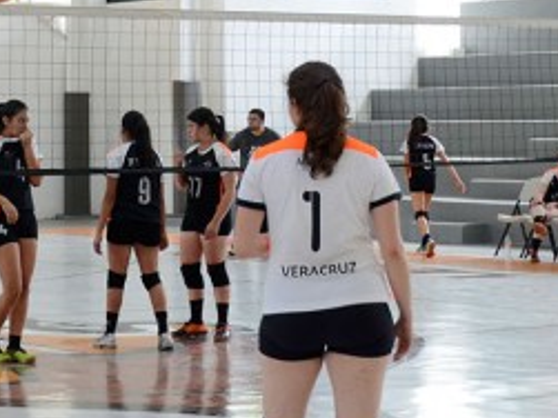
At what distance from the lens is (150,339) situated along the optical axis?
13203 mm

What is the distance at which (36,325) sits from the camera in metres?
14.0

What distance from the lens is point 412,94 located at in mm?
27667

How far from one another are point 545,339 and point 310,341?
763 cm

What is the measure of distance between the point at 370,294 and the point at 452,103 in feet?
70.7

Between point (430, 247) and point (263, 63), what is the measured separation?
7878 millimetres

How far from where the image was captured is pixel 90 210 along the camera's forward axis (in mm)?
32775

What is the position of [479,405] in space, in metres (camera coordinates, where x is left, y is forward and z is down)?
(-1.10, 9.82, 1.08)

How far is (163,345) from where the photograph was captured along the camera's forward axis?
1243cm

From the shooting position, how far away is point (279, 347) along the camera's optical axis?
5725mm

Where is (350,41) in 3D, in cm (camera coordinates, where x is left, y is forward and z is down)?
(-116, 2891, -275)

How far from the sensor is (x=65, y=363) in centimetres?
1161

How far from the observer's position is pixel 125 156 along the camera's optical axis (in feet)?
39.6

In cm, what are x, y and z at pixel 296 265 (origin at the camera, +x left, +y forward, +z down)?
(-6, 570, 18)

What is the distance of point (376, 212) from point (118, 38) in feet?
86.4

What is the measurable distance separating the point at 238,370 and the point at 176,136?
18172mm

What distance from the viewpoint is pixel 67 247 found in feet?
79.2
